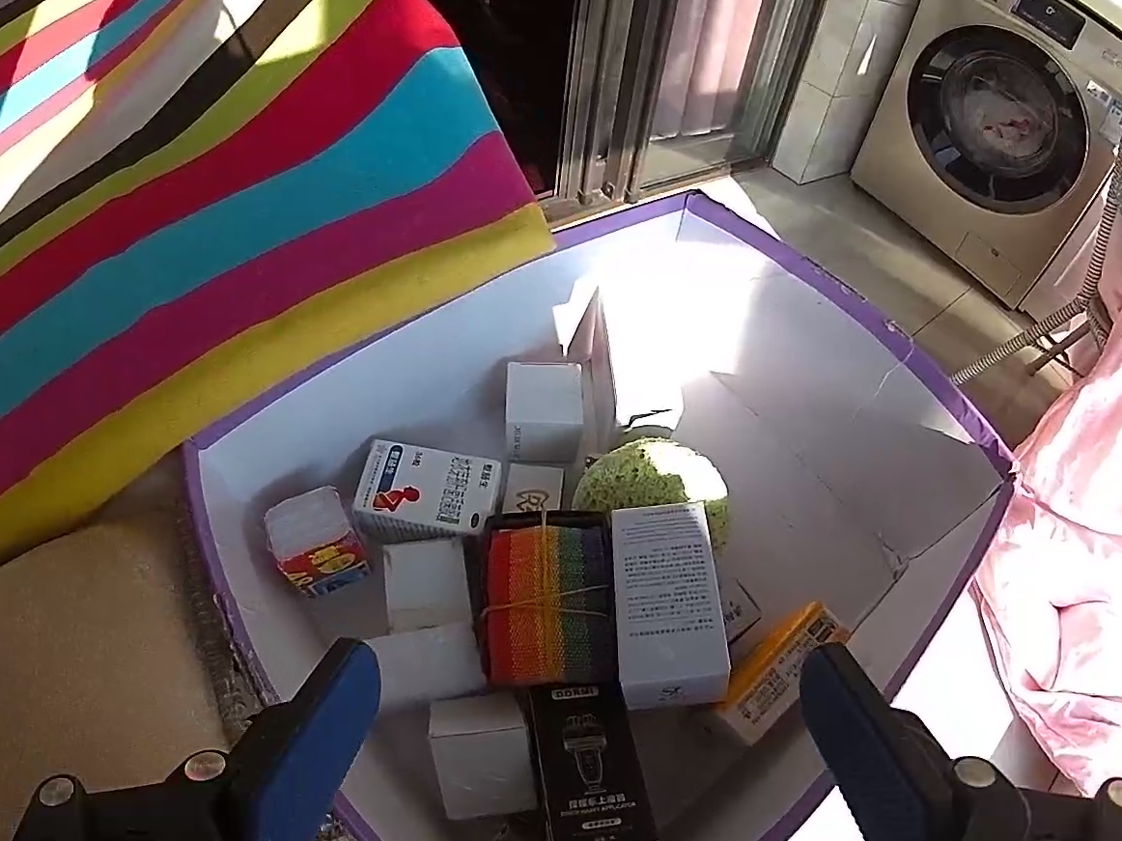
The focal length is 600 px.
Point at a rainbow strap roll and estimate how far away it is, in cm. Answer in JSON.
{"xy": [546, 589], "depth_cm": 24.4}
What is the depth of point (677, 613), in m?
0.223
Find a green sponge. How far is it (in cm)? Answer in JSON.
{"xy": [647, 471], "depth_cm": 27.5}
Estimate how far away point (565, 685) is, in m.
0.237
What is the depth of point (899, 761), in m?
0.071
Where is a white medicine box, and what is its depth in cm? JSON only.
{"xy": [546, 415], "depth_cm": 30.3}
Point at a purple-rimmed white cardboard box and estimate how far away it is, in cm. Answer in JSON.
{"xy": [867, 480], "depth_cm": 32.2}
